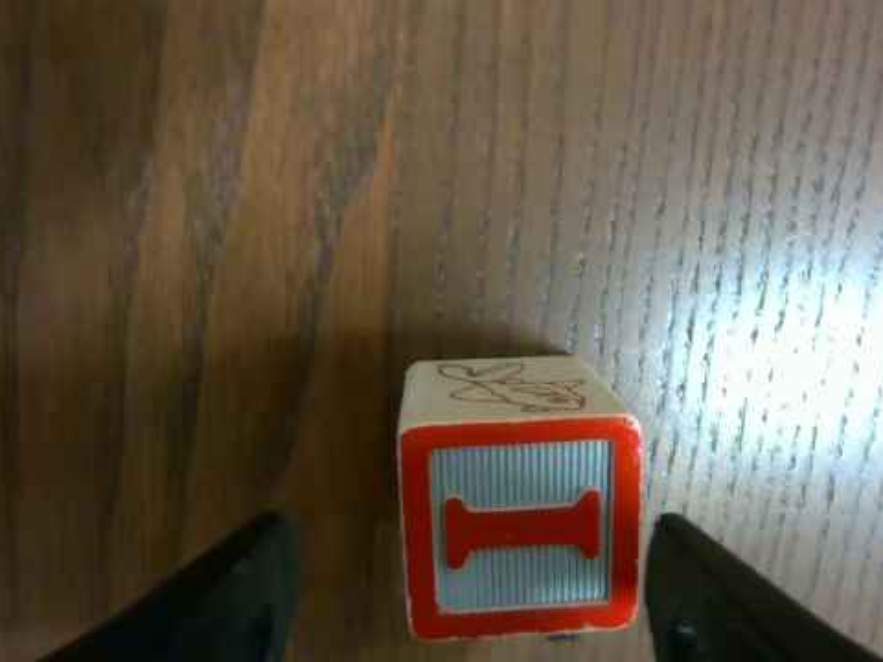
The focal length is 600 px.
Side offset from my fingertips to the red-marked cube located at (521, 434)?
right: 8 millimeters
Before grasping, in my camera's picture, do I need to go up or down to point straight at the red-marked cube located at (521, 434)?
up
